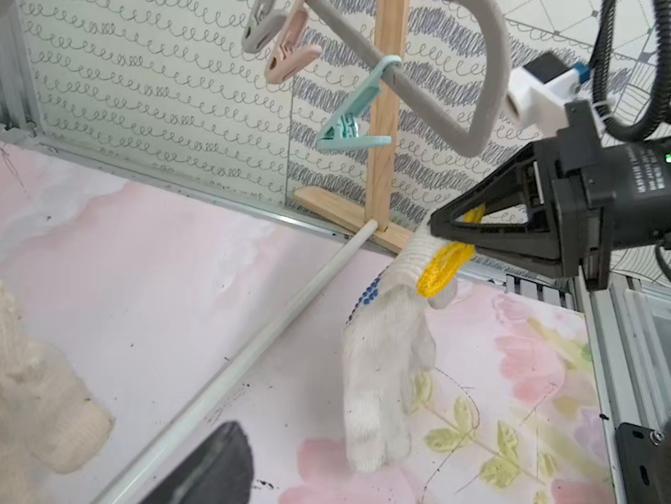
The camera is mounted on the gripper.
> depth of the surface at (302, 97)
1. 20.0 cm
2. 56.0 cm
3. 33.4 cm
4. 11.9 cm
2. 56.0 cm
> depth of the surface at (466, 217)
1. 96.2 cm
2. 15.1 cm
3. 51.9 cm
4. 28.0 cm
4. 28.0 cm
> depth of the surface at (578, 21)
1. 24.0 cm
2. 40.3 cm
2. 40.3 cm
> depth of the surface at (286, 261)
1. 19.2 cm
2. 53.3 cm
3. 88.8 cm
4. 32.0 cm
2. 53.3 cm
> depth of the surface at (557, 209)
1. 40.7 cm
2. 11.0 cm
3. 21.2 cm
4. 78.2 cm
3. 21.2 cm
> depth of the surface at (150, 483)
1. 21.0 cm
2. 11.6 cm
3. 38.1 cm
3. 38.1 cm
